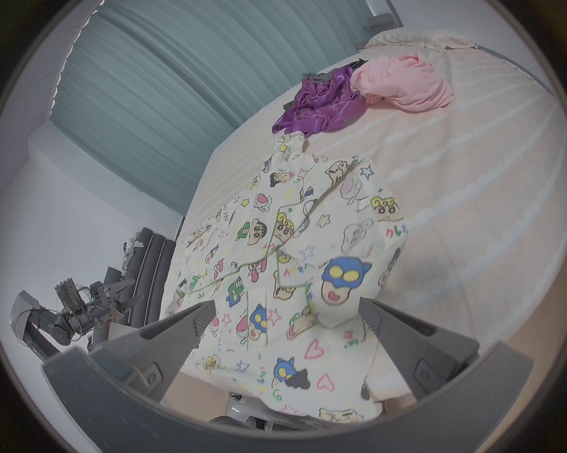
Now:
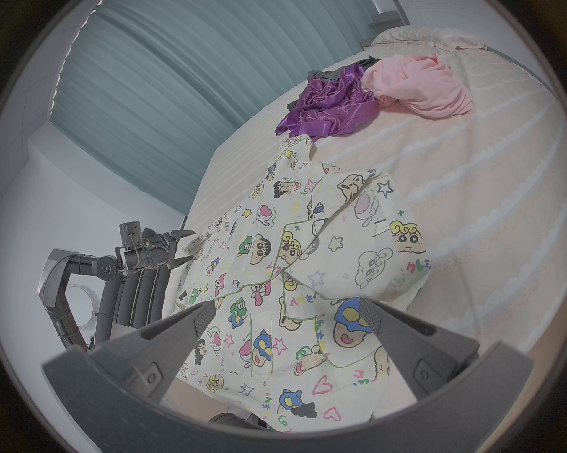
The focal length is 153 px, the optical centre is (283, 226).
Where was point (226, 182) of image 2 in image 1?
[225, 178]
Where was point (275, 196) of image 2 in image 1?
[271, 185]
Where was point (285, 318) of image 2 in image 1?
[279, 289]
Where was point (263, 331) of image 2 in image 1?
[259, 305]
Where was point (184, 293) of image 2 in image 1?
[184, 281]
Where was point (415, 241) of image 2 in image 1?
[392, 211]
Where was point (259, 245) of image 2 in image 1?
[255, 228]
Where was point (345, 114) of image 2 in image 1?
[335, 111]
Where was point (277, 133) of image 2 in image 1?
[274, 131]
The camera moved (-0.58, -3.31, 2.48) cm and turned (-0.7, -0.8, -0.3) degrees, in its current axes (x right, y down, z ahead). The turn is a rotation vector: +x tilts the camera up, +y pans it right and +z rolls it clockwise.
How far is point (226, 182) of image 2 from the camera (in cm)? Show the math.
In image 1: (225, 178)
Lens distortion: small
Without the rotation = (225, 178) rotated by (0.7, 0.8, 0.3) degrees = (227, 176)
Disparity in y = 176 - 182 = -6 px, too small to triangulate
Depth by eye ~ 56.2 cm
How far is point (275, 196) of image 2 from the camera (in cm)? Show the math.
In image 1: (271, 185)
Lens distortion: small
Without the rotation = (271, 185) rotated by (0.7, 0.8, 0.3) degrees = (273, 183)
Disparity in y = 183 - 196 = -13 px
Pixels from centre = 183 - 226 = -43 px
Depth = (focal length * move down - pixels from centre * move ahead) / disparity = (153 * (-3.31) - (-43) * 2.48) / (-13) = (-506.43 - (-106.64)) / (-13) = -399.79 / (-13) = 30.8 cm
